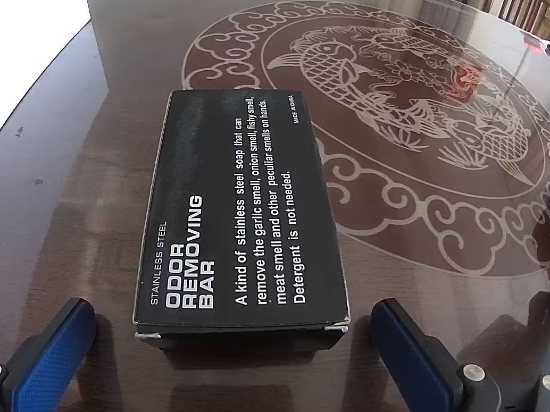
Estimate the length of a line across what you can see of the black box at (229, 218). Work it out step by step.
Real span ≈ 5.4 cm
Edges: (147, 217), (333, 220)
Span in the image = √((333 - 147)² + (220 - 217)²) = 186 px
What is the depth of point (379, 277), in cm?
11.2
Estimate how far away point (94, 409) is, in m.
0.085
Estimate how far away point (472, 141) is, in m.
0.160
